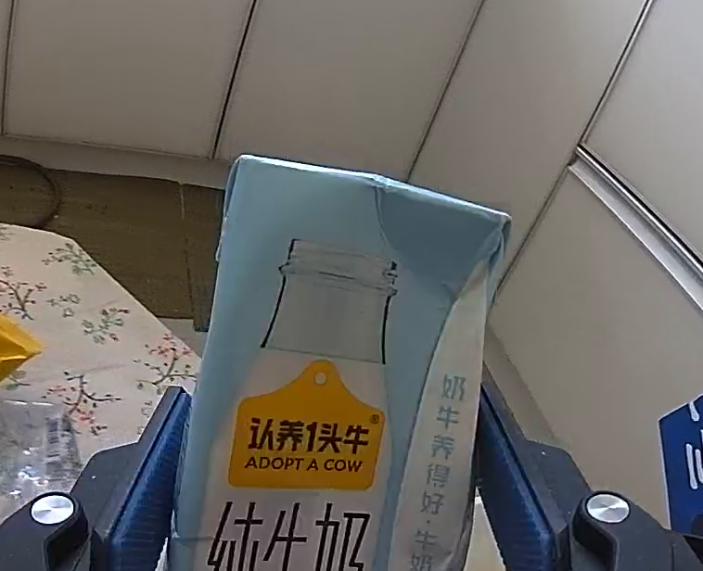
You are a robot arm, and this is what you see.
The spot at pixel (182, 6) closer than 30 cm to the lens?
No
How far is the spot at pixel (529, 335) from me, looking through this camera, in centimeters? No need to be exact. Leave out the unit.
81
What's the camera depth reading for the spot at pixel (632, 449), in centimeters? No need to be exact. Leave out the unit.
61
Please report the distance between the lens and the spot at pixel (92, 485). Use centimeters. No need to be exact. Leave out the unit.
8
Depth reading at the spot at pixel (118, 493), in centimeters? No need to be exact. Leave out the unit.
8
Tell me the distance from the viewpoint to the spot at pixel (161, 102). Use centimeters. No need to be exact. Leave out the unit.
92
Measure the straight-line distance from the spot at pixel (118, 493) to the spot at pixel (182, 6). Use centimeters. No need to be exact. Leave out the unit.
92
Need depth of the spot at pixel (153, 295) from the camera. Use centimeters. No need to be exact. Leave out the unit.
83
